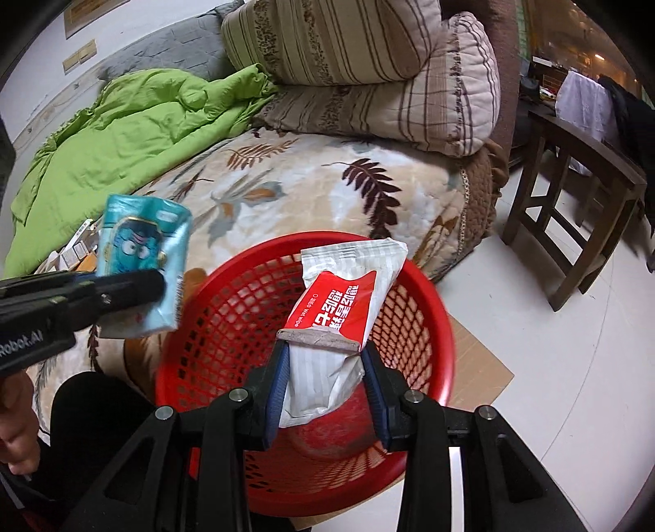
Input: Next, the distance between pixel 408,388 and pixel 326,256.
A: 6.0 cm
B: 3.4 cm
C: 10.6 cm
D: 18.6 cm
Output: C
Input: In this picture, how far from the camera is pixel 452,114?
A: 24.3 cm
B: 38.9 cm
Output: A
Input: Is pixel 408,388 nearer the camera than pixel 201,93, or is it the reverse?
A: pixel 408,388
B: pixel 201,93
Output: A
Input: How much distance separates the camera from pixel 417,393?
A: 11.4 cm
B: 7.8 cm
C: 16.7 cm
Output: B
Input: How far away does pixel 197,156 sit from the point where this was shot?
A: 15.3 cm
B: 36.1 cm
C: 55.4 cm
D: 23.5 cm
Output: C
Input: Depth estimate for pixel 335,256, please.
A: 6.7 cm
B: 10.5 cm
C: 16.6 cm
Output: C
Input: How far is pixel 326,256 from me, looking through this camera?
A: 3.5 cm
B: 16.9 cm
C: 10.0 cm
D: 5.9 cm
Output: B
